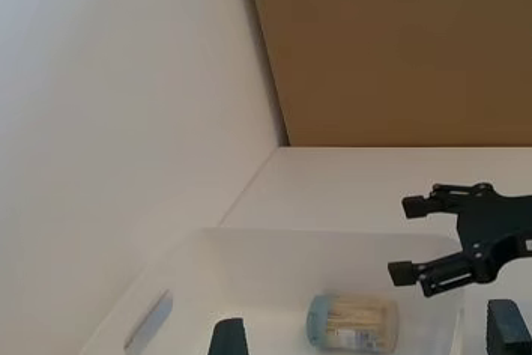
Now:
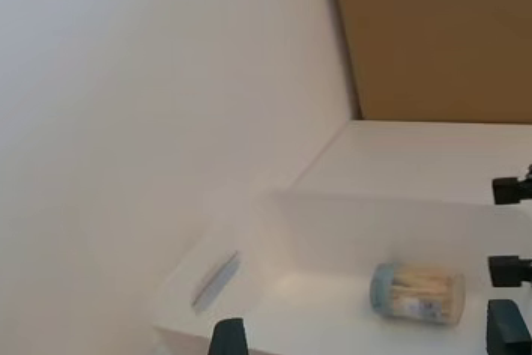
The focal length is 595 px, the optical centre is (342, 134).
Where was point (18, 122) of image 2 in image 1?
out of view
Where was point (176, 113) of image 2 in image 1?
[100, 154]
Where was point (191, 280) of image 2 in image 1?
[123, 328]
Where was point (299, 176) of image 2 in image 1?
[228, 207]
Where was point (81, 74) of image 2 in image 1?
out of view
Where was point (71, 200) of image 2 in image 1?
out of view
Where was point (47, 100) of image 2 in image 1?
out of view
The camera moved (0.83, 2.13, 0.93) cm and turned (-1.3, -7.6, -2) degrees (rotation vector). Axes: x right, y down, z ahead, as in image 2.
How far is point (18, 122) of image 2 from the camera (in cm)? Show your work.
In image 1: out of view, so can't triangulate
Depth ≈ 46.7 cm
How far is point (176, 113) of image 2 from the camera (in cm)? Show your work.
In image 1: (100, 154)
Lens distortion: small
With the camera's turn undone = (100, 154) rotated by (1.3, 7.6, 2) degrees = (188, 133)
Shift in y = 133 − 113 = 20 px
Pixels from centre = 133 − 134 = -1 px
Depth = (focal length × move down − pixels from centre × move ahead) / shift = (595 × 2.13 − (-1) × 0.93) / 20 = (1267.35 − (-0.93)) / 20 = 1268.28 / 20 = 63.4 cm
